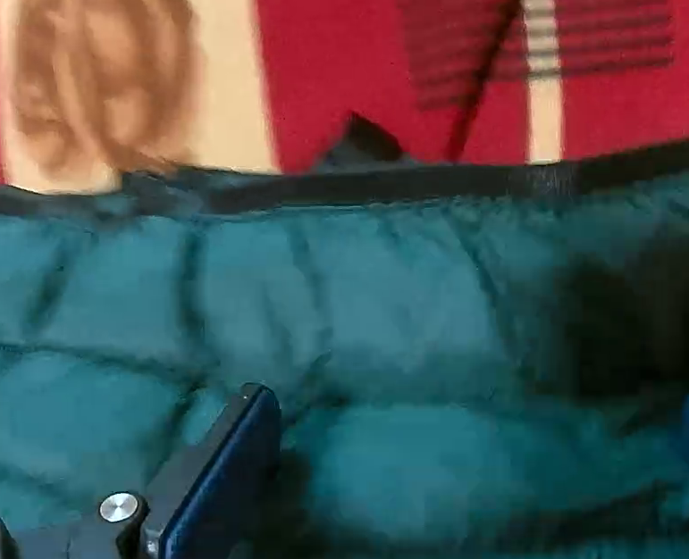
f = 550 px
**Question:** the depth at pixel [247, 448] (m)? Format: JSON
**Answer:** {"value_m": 0.102}

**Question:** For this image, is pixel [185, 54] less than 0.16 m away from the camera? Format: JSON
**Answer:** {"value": false}

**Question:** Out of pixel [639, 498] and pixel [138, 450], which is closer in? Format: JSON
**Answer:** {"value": "pixel [639, 498]"}

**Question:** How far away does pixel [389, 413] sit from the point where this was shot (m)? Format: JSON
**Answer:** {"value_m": 0.114}

